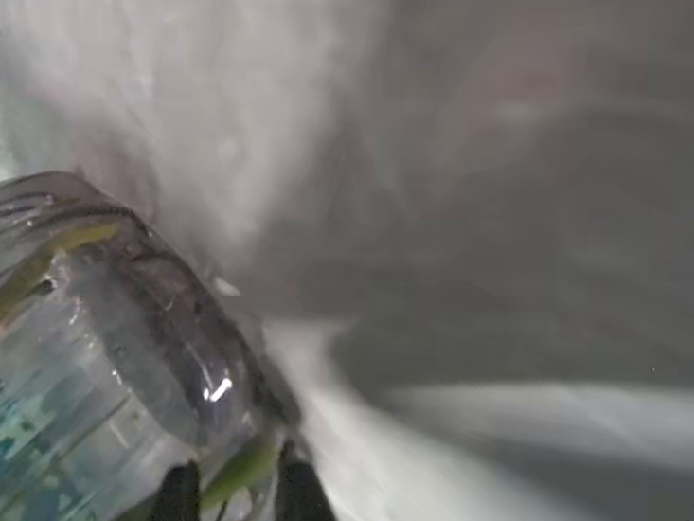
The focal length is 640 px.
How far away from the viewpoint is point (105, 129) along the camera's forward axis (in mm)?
109

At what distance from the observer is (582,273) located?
62 mm

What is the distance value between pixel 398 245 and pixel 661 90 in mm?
34

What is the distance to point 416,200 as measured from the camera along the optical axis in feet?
0.226

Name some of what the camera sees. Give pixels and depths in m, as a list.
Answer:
- desk [563, 429]: 0.077 m

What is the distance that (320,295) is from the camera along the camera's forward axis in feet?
0.309

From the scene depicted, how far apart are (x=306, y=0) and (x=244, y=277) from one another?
5.6 cm

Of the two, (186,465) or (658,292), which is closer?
(658,292)

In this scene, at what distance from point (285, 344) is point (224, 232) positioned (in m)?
0.022

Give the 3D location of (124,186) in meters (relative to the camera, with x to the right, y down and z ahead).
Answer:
(-0.043, -0.014, 0.119)

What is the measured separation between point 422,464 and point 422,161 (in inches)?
2.18

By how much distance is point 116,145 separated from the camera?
110 millimetres

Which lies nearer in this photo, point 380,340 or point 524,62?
point 524,62

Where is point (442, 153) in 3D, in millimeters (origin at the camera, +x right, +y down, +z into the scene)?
(9, -10, 63)

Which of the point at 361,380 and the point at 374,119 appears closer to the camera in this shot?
the point at 374,119

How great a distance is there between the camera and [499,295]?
0.070 meters

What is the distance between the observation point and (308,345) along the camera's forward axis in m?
0.107

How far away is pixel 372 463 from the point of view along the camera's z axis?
11.8 cm
